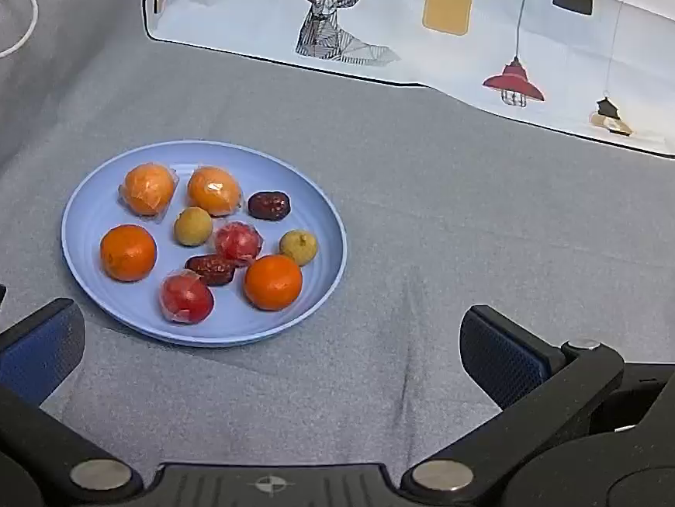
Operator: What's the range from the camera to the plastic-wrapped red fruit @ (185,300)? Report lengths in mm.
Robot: About 347 mm
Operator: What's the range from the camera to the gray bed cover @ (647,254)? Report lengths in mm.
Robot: About 466 mm
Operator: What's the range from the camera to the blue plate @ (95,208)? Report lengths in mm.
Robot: About 420 mm
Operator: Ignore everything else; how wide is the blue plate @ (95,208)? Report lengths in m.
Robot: About 0.199 m
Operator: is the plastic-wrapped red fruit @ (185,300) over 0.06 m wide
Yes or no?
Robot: No
